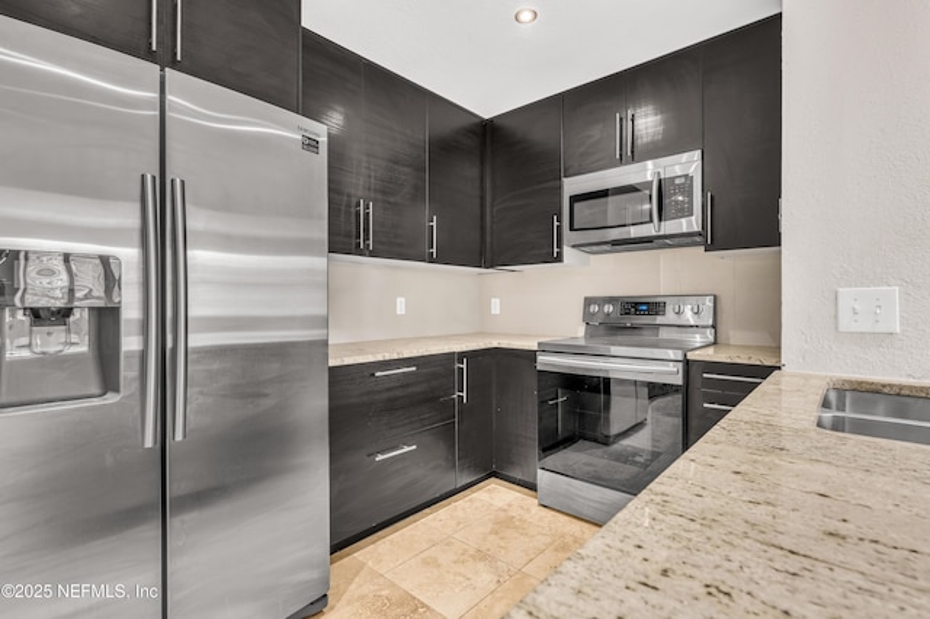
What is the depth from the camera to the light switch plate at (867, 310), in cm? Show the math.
Opposite edges: (836, 310), (899, 310)
Real size parallel to the image plane: about 17.3 cm
Apparent size = 899 - 836 = 63 px
Focal length: about 450 px
Depth = focal length * real size / apparent size = 450 * 17.3 / 63 = 123.6 cm
